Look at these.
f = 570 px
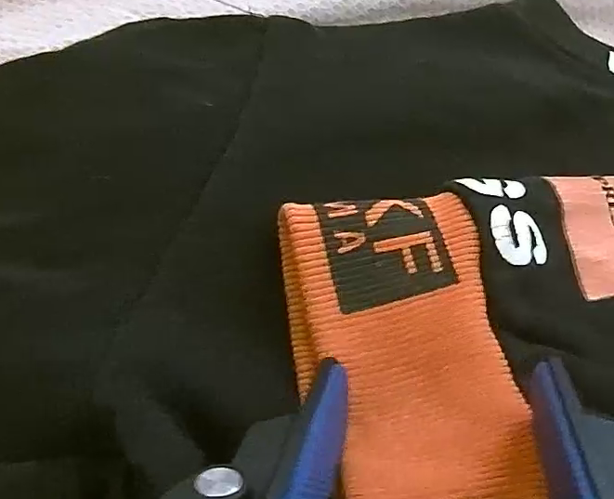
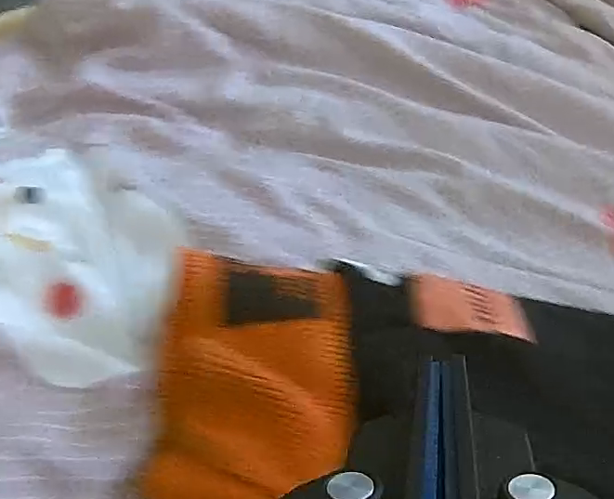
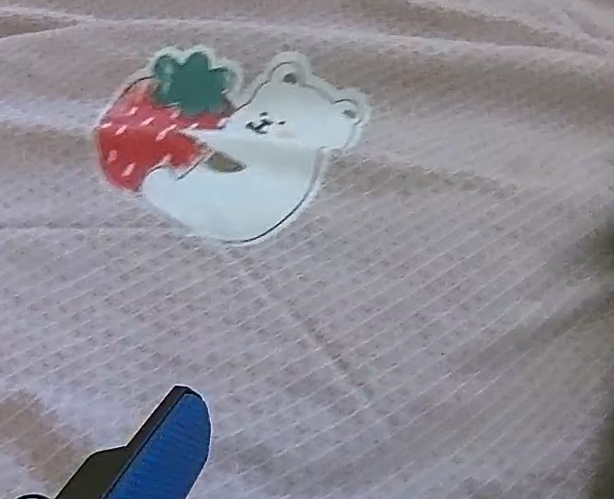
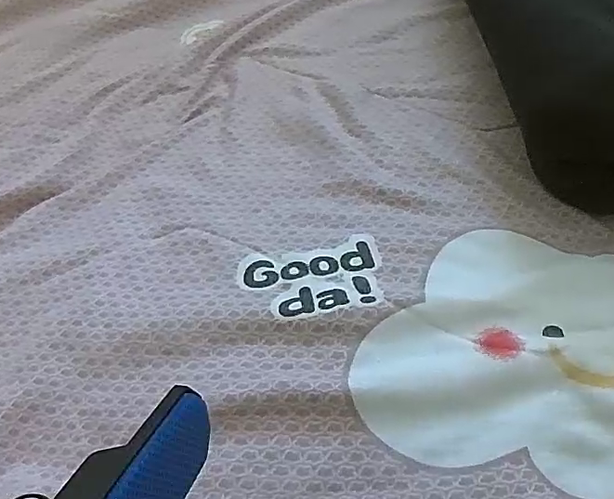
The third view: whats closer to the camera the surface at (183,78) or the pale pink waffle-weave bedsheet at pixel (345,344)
the pale pink waffle-weave bedsheet at pixel (345,344)
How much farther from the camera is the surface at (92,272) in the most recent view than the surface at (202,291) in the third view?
0.042 m
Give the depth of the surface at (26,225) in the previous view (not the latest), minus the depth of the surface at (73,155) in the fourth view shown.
-0.085 m
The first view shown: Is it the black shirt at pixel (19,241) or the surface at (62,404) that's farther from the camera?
the black shirt at pixel (19,241)
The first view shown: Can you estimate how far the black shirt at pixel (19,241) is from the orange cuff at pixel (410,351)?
0.103 m
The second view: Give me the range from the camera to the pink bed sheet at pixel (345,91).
0.282 m
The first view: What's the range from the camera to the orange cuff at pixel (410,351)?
0.131 m
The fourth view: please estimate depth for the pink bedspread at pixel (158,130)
0.268 m
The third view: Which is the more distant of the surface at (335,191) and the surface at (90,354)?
the surface at (335,191)
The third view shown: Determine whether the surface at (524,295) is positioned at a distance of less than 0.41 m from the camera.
yes
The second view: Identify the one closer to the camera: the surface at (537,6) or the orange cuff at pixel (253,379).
the orange cuff at pixel (253,379)
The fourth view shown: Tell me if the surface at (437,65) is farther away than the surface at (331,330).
yes
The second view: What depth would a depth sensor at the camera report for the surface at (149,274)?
0.181 m
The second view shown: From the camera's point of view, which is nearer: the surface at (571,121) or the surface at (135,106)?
the surface at (135,106)
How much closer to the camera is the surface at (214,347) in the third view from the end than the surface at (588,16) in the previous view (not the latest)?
0.124 m
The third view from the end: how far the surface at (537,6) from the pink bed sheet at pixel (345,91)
0.258 m
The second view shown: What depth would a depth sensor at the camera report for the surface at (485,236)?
0.236 m
